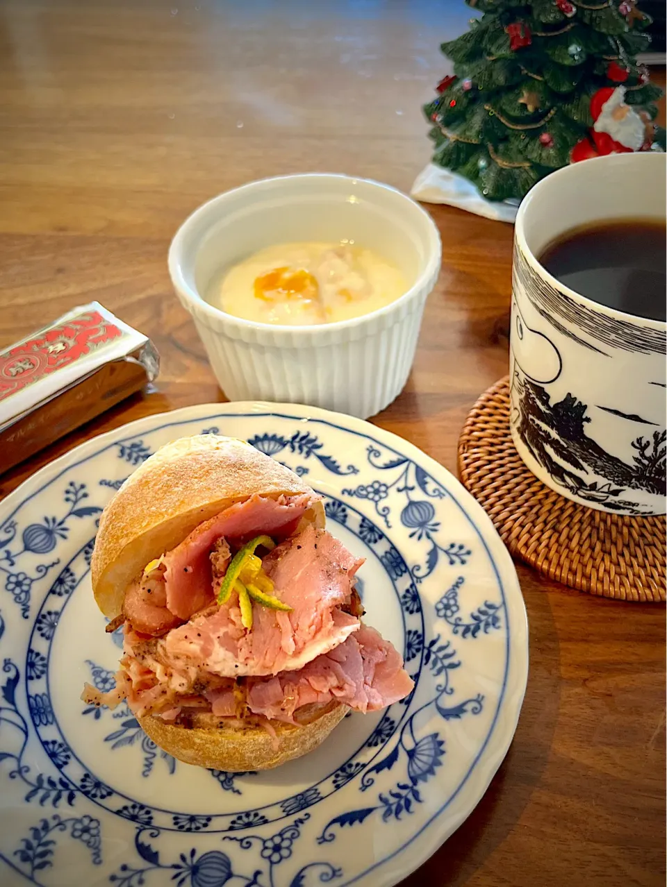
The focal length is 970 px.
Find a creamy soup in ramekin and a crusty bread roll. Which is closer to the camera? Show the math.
Creamy soup in ramekin: pixel (306, 284), depth ≈ 35.7 cm
Crusty bread roll: pixel (160, 530), depth ≈ 26.7 cm
Depths: 26.7 < 35.7
Closer to the camera: crusty bread roll
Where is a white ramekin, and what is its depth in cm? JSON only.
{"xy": [318, 350], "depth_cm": 32.6}
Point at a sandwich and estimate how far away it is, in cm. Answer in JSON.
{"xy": [233, 610], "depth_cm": 26.0}
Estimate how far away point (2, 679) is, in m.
0.285
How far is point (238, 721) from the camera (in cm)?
25.9
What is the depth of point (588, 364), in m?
0.270
